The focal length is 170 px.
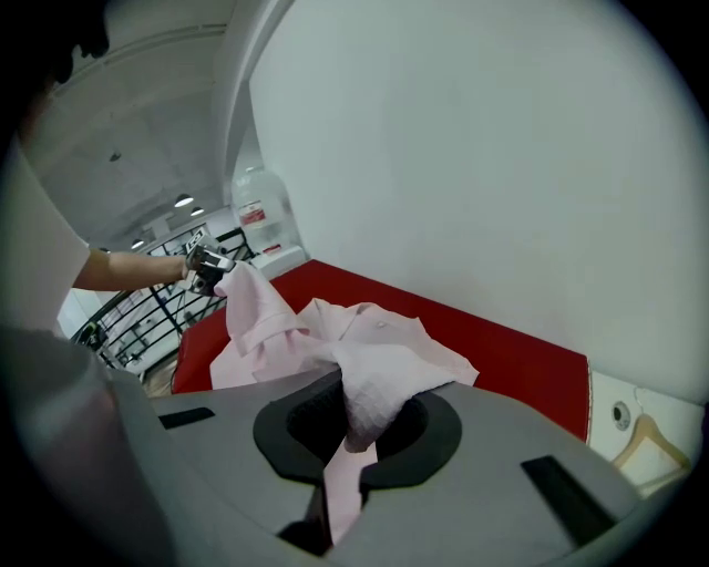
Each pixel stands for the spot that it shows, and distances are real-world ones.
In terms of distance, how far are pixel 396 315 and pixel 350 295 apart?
19.5 cm

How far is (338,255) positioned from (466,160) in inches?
23.48

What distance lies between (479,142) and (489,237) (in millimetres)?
189

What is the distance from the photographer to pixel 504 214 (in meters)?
0.251

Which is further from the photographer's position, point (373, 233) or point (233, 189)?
point (233, 189)

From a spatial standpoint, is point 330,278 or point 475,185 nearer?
point 475,185

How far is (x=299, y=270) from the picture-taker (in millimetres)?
856

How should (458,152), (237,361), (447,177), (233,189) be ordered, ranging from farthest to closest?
1. (233,189)
2. (237,361)
3. (447,177)
4. (458,152)

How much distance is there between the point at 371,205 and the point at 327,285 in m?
0.353

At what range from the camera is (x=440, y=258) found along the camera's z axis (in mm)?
404

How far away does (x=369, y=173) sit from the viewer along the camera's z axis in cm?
43.2

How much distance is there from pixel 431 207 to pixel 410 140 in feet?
0.544

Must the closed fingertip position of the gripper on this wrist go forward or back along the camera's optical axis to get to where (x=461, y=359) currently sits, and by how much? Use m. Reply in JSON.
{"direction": "forward", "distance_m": 0.177}

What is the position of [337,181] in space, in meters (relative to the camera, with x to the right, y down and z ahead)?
(-0.086, -0.353, 0.535)

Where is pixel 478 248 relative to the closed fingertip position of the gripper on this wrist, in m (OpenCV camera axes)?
(0.262, -0.125, 0.215)

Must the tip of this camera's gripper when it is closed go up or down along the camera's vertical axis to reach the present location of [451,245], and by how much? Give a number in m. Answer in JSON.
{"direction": "up", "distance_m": 0.139}

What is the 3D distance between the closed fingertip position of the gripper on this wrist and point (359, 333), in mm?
323

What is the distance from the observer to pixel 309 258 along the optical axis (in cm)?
98.1

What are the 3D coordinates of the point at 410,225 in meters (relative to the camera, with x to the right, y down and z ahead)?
(0.129, -0.149, 0.424)

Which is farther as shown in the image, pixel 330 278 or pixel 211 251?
pixel 330 278

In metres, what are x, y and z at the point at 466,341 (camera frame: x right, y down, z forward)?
(0.239, 0.137, 0.333)

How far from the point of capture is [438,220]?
363 mm

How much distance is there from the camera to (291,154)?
0.648m

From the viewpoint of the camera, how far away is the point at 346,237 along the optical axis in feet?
2.123

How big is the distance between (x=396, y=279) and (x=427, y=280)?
0.117 metres

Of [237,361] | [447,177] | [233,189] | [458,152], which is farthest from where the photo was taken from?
[233,189]

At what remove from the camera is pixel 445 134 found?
9.86 inches
